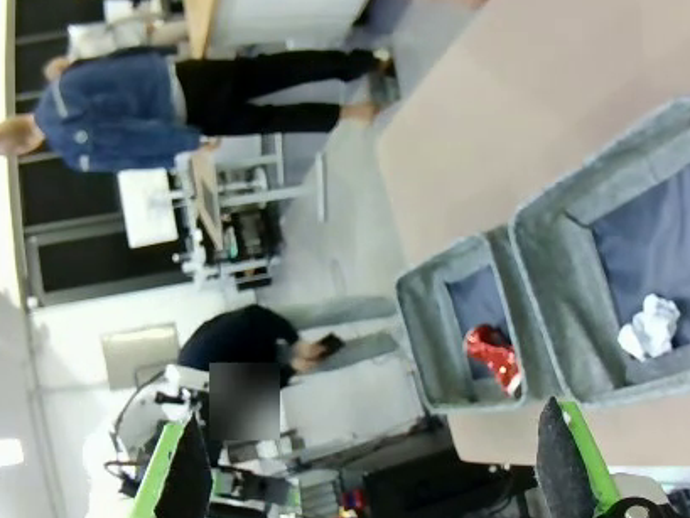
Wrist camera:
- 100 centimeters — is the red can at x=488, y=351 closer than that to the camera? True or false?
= true
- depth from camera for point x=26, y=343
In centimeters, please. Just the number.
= 553
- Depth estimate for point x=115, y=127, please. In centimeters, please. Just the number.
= 246
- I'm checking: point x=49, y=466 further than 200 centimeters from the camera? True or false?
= true
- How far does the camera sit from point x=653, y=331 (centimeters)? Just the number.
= 55
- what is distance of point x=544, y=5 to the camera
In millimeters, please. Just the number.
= 645
